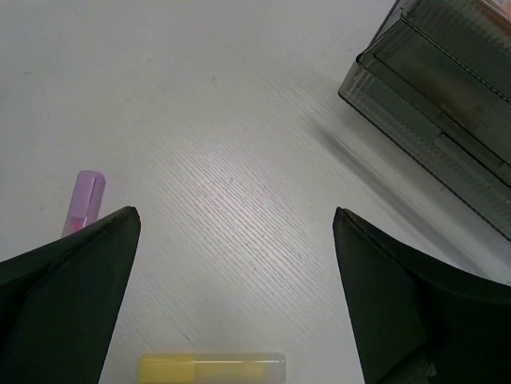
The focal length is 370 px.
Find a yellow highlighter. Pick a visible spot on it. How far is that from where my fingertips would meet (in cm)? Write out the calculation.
Where the fingertips would meet: pixel (235, 217), depth ≈ 14.9 cm
Yellow highlighter: pixel (211, 370), depth ≈ 29.0 cm
Forward = object depth − fingertip depth = 29.0 − 14.9 = 14.1 cm
Right of the fingertips ≈ -2.5 cm
Down from the fingertips ≈ 13.7 cm
Straight-line distance = √(forward² + right² + down²) = √(14.1² + (-2.5)² + 13.7²) = 19.8 cm
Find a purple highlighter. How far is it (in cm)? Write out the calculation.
Pixel: (85, 201)
Opposite edges: (71, 202), (99, 209)
Apparent size = √((99 − 71)² + (209 − 202)²) = 29 px
Actual size ≈ 2.4 cm
Distance from the camera = focal length × actual size ÷ apparent size = 370 × 2.4 ÷ 29 = 30.6 cm
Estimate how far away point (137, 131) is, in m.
0.361
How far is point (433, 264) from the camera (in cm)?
9.1
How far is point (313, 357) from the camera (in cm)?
31.0
